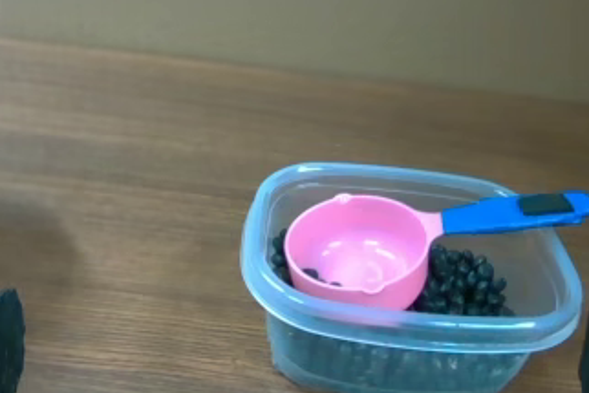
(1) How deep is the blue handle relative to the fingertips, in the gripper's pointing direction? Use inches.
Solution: 7.2
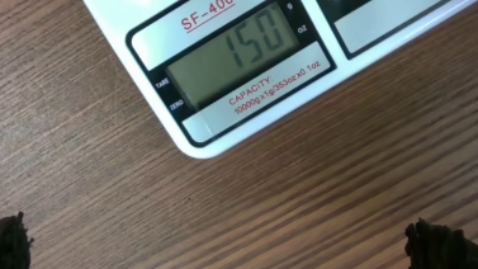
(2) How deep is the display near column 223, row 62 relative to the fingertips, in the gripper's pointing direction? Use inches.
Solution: 3.3
